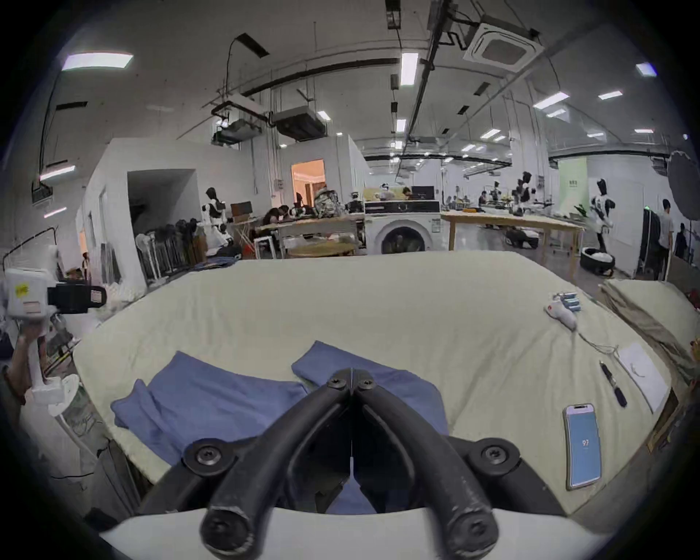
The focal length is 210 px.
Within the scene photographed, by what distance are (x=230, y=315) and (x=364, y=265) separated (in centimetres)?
60.7

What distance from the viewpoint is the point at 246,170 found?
17.677ft

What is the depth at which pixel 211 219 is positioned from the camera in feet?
10.786

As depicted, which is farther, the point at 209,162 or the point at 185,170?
the point at 209,162

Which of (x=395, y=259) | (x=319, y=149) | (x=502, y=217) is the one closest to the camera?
(x=395, y=259)

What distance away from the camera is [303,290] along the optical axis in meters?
0.730

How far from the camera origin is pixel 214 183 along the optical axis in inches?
170.91

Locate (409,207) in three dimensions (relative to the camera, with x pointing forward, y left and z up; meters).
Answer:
(1.442, -0.444, 0.540)

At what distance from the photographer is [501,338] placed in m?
0.373

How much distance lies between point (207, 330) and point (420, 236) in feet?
4.897

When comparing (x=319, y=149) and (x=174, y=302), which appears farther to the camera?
(x=319, y=149)

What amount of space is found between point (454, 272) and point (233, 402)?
0.829 meters

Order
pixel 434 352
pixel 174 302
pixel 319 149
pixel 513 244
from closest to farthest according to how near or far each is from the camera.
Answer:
pixel 434 352, pixel 174 302, pixel 513 244, pixel 319 149

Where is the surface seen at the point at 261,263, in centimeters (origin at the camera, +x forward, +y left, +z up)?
(114.7, 52.2, 10.1)

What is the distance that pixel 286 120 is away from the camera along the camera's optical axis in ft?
13.727

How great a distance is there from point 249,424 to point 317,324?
0.301m

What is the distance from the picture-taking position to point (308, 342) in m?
0.447

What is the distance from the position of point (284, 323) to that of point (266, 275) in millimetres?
478

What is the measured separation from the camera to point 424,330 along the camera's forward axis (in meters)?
0.451

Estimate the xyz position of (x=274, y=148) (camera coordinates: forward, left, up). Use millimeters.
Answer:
(5501, 2422, 4222)

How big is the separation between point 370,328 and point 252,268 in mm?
830

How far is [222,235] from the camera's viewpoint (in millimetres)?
3466

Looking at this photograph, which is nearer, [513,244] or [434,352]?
[434,352]
